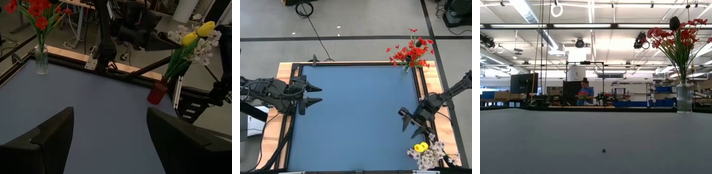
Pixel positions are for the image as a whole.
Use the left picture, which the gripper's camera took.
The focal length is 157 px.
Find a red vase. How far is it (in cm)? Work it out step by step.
Position in the image: (157, 92)
Edges: (150, 103), (165, 80)
Apparent size = sqrt((165 - 150)^2 + (103 - 80)^2) = 27 px
Actual size: about 11.9 cm
Depth = focal length * actual size / apparent size = 157 * 11.9 / 27 = 69.2 cm
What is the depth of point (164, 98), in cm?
74.6
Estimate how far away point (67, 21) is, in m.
3.600
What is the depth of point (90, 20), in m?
4.086
